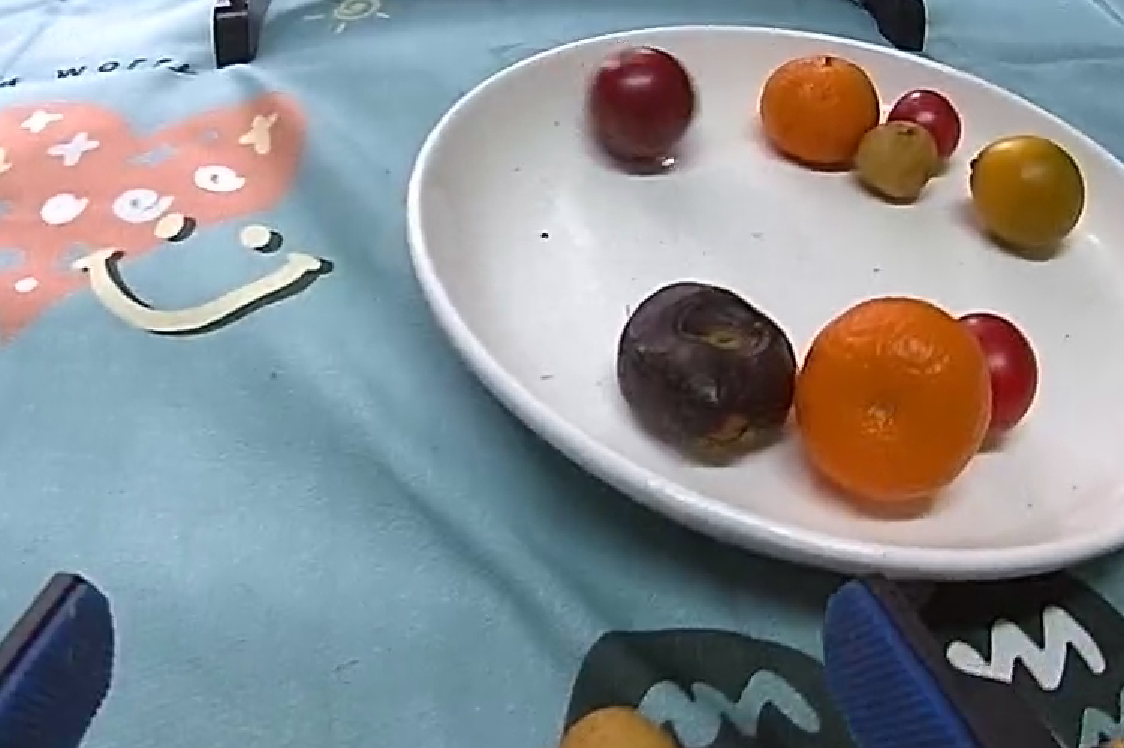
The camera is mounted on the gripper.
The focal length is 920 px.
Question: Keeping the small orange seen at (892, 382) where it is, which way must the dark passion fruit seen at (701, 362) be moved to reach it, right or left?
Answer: right

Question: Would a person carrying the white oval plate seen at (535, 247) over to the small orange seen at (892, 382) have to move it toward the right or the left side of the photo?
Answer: right

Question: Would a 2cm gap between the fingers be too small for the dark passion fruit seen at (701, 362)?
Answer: yes

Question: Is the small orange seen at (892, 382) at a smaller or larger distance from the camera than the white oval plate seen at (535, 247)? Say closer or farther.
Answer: closer

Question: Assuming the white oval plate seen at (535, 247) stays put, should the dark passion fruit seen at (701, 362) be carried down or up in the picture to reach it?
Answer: up

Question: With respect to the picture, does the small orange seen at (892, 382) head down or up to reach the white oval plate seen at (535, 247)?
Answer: up

